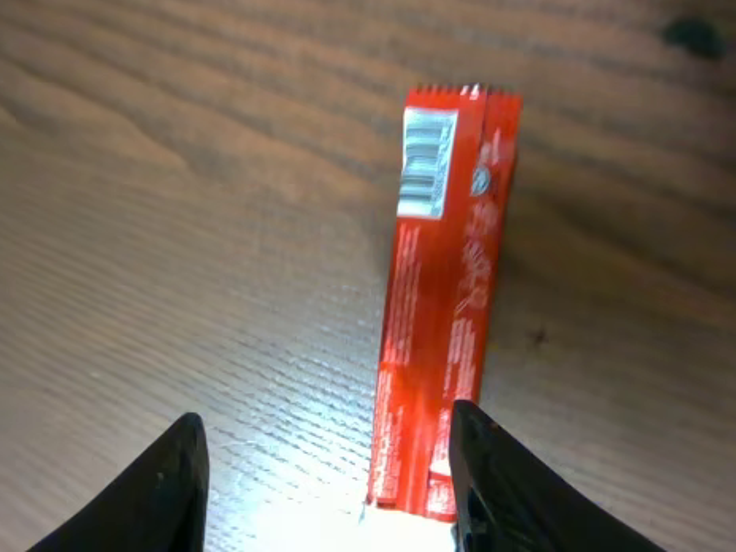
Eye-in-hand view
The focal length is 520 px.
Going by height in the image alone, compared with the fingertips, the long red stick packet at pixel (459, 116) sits higher.
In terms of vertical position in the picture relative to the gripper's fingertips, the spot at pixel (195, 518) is further down.
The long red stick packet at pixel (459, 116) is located 4.1 in from the end effector's fingertips.
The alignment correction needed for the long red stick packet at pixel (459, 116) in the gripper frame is 1.6 in to the right and 1.9 in up.
